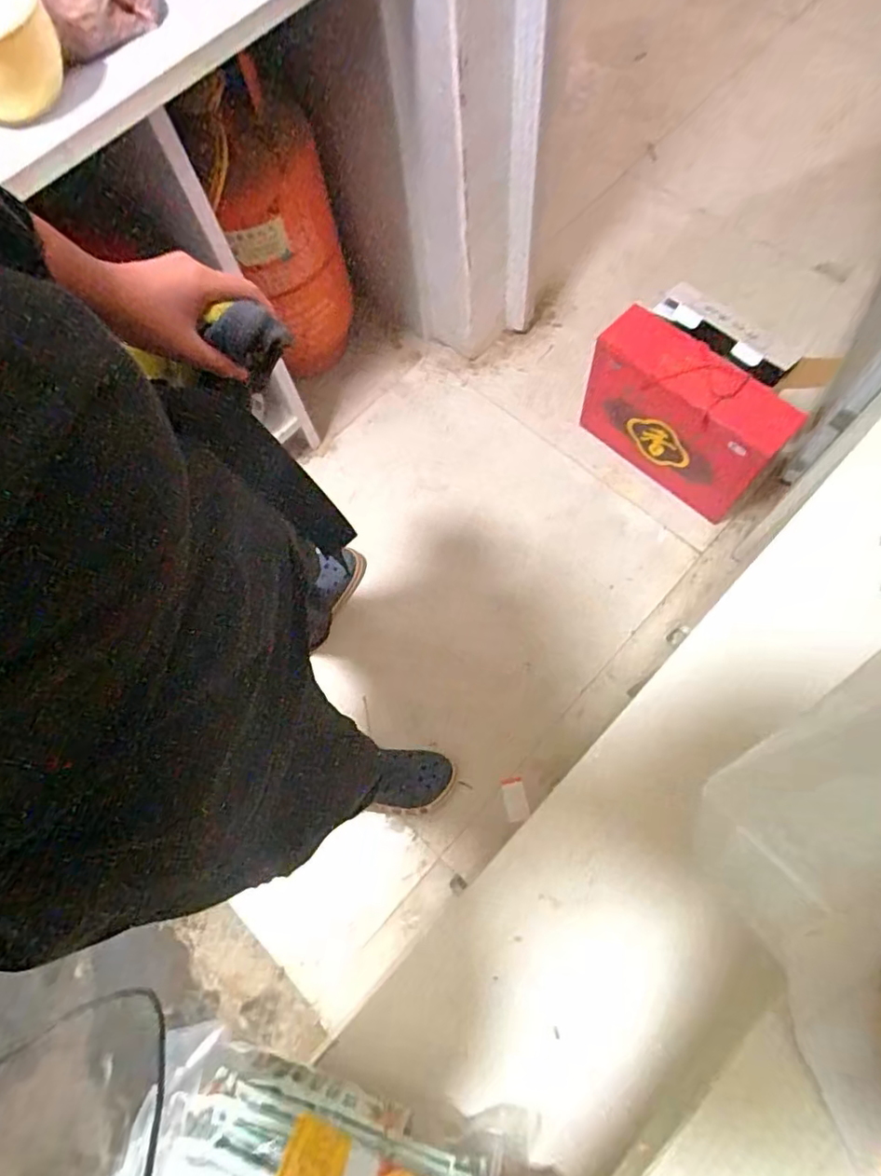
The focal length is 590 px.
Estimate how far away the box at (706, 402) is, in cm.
116.2
